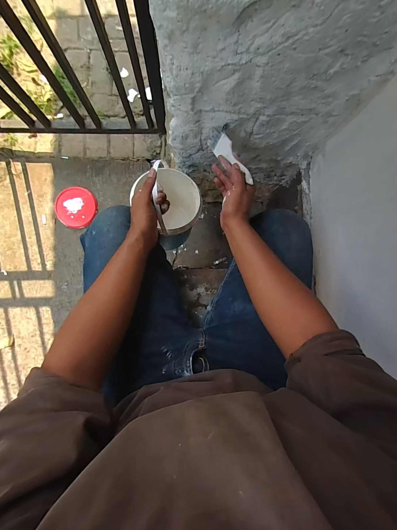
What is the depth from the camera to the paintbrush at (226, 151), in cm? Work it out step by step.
Edge pixels: (215, 128), (250, 185)
True size across the line of sight ≈ 14.9 cm
Apparent size = √((250 - 215)² + (185 - 128)²) = 67 px
Focal length ≈ 240 px
Depth = focal length · true size / apparent size = 240 · 14.9 / 67 = 53.4 cm
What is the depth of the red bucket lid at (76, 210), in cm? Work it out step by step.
Edge pixels: (54, 208), (97, 208)
True size across the line of sight ≈ 20.0 cm
Apparent size = 97 - 54 = 43 px
Depth = focal length · true size / apparent size = 240 · 20.0 / 43 = 111.6 cm
